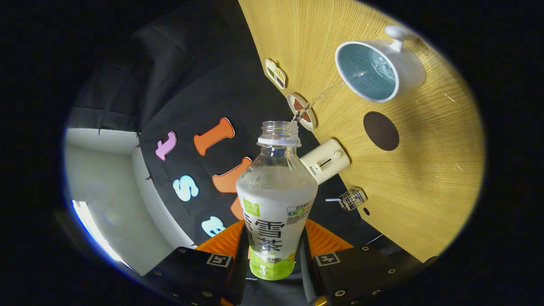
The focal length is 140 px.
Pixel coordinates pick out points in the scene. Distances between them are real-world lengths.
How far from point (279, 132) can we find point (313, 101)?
0.46 meters

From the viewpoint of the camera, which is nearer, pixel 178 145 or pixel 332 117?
pixel 332 117

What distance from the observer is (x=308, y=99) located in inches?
20.20

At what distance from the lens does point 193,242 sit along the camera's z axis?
98.6 cm

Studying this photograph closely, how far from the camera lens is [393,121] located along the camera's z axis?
21.5 centimetres

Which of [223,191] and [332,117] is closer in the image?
[332,117]

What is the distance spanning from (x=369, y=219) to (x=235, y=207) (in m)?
0.84

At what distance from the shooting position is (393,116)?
0.686 feet

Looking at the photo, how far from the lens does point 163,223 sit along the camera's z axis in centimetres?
120.2

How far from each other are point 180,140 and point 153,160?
0.49 meters

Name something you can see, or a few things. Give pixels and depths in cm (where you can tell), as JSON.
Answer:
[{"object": "little wire basket", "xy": [351, 199]}, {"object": "wooden table", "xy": [430, 170]}, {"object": "white cup", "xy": [377, 71]}, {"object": "clear plastic bottle", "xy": [274, 201]}, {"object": "round dark brown coaster", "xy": [381, 131], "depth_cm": 27.0}, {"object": "small round dish", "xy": [302, 112]}]

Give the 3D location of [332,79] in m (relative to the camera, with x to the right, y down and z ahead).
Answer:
(0.157, -0.223, 0.312)

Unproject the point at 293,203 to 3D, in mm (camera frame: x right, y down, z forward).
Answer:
(13, 35, 84)

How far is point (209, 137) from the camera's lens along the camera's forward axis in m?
0.89

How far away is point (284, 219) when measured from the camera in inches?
3.43

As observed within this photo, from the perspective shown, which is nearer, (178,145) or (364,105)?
(364,105)

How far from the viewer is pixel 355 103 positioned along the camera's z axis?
0.980ft

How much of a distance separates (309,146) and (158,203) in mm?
1729
